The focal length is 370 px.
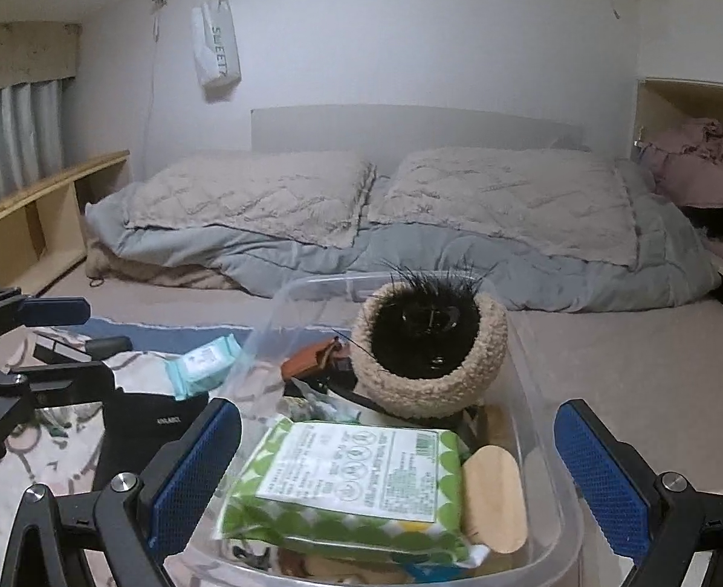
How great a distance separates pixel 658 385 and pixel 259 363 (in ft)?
2.117

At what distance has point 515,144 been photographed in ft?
3.674

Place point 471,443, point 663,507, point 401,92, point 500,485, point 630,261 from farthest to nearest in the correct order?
point 401,92 > point 630,261 > point 471,443 > point 500,485 > point 663,507

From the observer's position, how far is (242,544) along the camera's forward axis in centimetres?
23.6

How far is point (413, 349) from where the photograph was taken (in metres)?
0.332

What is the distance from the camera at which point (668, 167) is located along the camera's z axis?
84.1cm

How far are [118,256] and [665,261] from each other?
1.423 m

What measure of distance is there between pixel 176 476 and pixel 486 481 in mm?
232

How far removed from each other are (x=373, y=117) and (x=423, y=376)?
41.04 inches

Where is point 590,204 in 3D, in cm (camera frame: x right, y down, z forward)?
(56.0, -22.4, 77.9)

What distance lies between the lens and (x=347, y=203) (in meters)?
0.867

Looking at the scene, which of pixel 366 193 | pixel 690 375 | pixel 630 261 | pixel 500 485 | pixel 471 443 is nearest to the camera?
pixel 500 485

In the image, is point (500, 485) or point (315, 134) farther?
point (315, 134)

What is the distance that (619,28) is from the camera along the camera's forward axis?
0.843m

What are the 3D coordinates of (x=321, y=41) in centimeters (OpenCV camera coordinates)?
(-15.2, -81.6, 101.1)

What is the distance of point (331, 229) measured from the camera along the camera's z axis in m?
0.851

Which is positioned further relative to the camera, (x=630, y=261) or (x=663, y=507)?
(x=630, y=261)

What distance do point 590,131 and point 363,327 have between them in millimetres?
1246

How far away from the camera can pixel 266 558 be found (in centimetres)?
24.0

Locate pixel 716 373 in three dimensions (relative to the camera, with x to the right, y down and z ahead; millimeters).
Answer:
(680, 158, 463)

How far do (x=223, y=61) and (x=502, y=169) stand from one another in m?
0.927

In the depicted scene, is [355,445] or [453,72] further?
[453,72]

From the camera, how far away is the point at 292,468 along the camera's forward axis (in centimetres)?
24.1
